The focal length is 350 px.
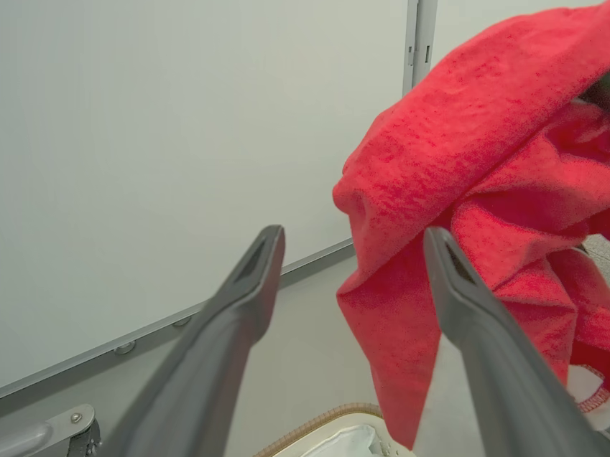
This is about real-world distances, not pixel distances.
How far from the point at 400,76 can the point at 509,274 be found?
0.714 meters

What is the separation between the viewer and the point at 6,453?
498mm

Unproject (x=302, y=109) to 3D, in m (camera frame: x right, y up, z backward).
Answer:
(-0.002, 0.221, -0.641)

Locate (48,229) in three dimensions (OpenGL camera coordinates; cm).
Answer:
(-35.9, 0.0, -52.5)

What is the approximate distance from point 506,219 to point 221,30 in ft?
1.731

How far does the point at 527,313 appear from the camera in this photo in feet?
0.390

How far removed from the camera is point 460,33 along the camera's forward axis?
0.742m

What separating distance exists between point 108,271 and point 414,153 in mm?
604

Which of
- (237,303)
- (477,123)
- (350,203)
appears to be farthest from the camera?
(350,203)

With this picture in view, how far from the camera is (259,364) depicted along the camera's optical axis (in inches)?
26.71

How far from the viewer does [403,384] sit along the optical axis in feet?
0.535

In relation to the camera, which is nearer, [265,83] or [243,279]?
[243,279]

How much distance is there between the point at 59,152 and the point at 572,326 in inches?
22.73

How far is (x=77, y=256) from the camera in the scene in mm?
562

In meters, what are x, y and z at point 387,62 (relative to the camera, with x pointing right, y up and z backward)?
(0.169, 0.340, -0.685)

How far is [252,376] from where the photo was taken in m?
0.659

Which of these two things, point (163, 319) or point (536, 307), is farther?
point (163, 319)

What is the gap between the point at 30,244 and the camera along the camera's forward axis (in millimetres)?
522

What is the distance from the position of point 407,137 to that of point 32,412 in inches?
31.76

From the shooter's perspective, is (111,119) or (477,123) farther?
(111,119)

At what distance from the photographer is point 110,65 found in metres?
0.469

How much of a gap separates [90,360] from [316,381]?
0.443 m

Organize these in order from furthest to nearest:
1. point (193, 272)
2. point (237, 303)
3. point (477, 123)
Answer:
point (193, 272) > point (477, 123) > point (237, 303)
